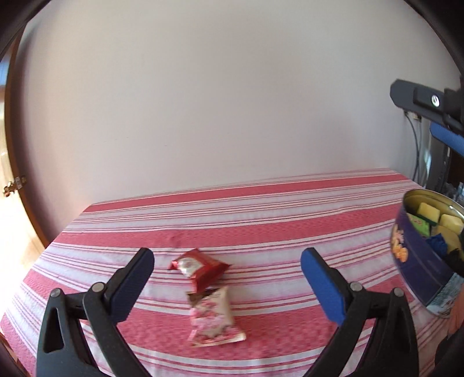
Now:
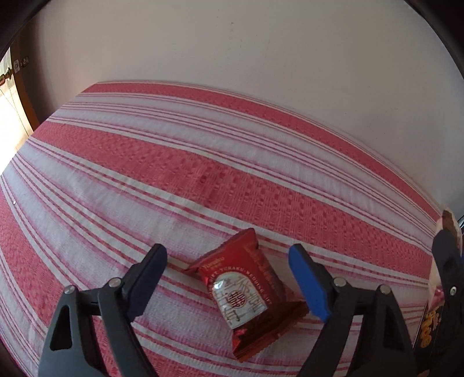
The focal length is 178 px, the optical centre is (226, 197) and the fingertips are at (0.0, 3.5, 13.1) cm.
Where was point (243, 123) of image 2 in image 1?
[197, 206]
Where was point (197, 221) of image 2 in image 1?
[173, 254]
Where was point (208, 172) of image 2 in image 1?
[174, 235]
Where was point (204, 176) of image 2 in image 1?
[173, 236]
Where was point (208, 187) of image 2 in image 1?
[176, 240]
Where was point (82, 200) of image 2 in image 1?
[113, 263]
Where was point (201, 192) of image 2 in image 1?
[173, 243]
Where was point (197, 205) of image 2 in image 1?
[172, 248]
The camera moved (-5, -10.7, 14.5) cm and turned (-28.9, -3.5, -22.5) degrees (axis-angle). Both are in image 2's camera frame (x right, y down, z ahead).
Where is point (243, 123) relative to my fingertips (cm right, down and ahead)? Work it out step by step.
Same point in image 1: (197, 206)
Lens distortion: small
With the camera's turn undone = (197, 206) rotated by (28.9, 3.5, 22.5) degrees = (223, 101)
Parallax in y = 101 - 123 = -22 px
Pixels from centre = 101 - 197 = -96 px
Depth = (focal length * move down - pixels from centre * move ahead) / parallax = (178 * (-10.7) - (-96) * 14.5) / (-22) = (-1904.6 - (-1392)) / (-22) = -512.6 / (-22) = 23.3 cm
Right of the camera ~ 2.3 cm
Down from the camera ~ -10.4 cm
Offset = (right, down, depth) - fingertips = (2.3, -10.4, 23.3) - (0.0, 3.5, 13.1) = (2.3, -13.9, 10.2) cm
Between the fingers? no
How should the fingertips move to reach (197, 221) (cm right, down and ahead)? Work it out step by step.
Same point in image 1: (173, 254)
Lens distortion: small
With the camera's turn undone = (173, 254) rotated by (28.9, 3.5, 22.5) degrees = (185, 142)
Parallax in y = 142 - 221 = -79 px
Pixels from centre = 142 - 197 = -55 px
Depth = (focal length * move down - pixels from centre * move ahead) / parallax = (178 * (-10.7) - (-55) * 14.5) / (-79) = (-1904.6 - (-797.5)) / (-79) = -1107.1 / (-79) = 14.0 cm
Right of the camera = (x - centre x) * depth / focal length = (197 - 226) * 14.0 / 178 = -2.3 cm
Down from the camera = (y - centre y) * depth / focal length = (221 - 197) * 14.0 / 178 = 1.9 cm
Offset = (right, down, depth) - fingertips = (-2.3, 1.9, 14.0) - (0.0, 3.5, 13.1) = (-2.3, -1.6, 0.9) cm
Between the fingers? maybe
